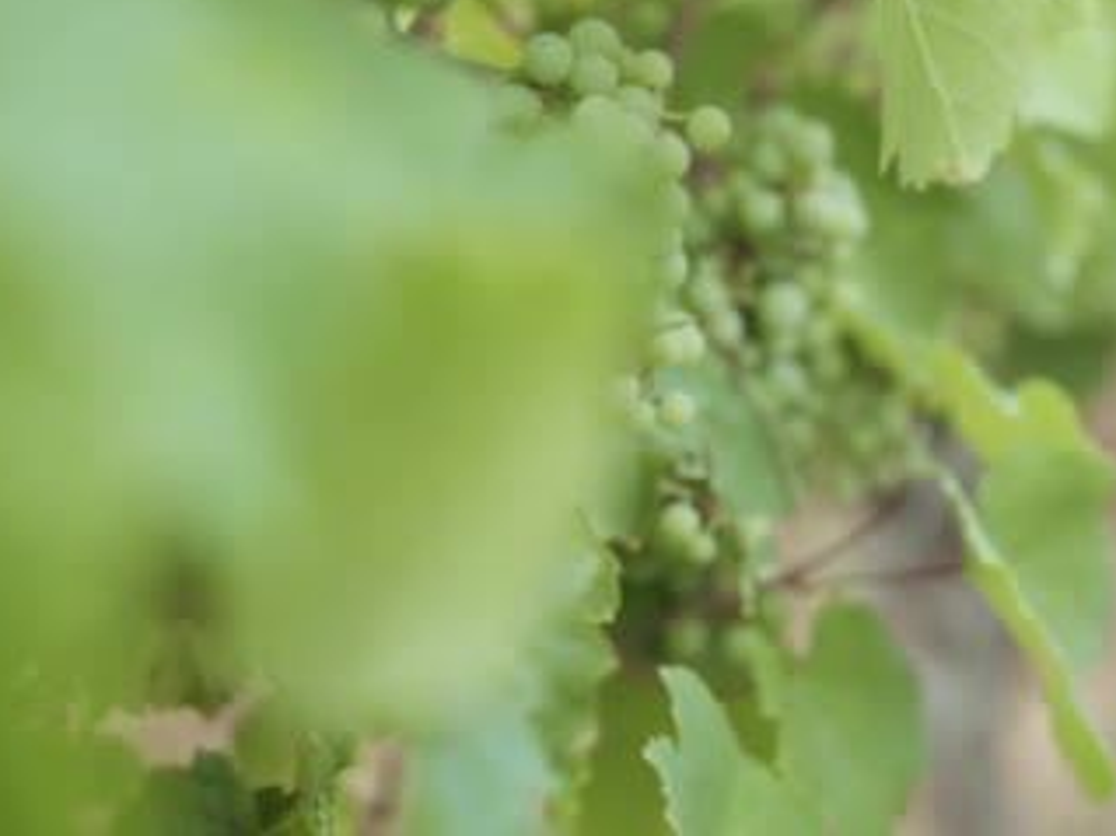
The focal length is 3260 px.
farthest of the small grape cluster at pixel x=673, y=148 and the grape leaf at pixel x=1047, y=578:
The grape leaf.
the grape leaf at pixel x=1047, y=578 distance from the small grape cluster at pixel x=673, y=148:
212 mm.
